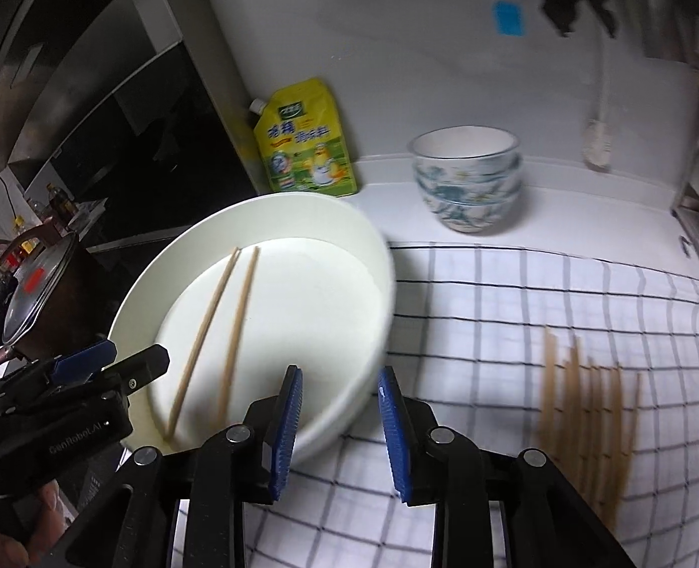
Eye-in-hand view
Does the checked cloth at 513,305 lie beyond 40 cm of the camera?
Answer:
no
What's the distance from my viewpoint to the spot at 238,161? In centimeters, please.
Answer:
approx. 37.4 cm
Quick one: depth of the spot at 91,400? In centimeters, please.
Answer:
approx. 8.5 cm
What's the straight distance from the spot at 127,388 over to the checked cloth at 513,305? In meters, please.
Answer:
approx. 0.301 m
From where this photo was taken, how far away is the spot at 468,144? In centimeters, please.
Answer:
approx. 31.3 cm
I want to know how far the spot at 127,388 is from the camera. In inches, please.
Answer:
approx. 4.7 in
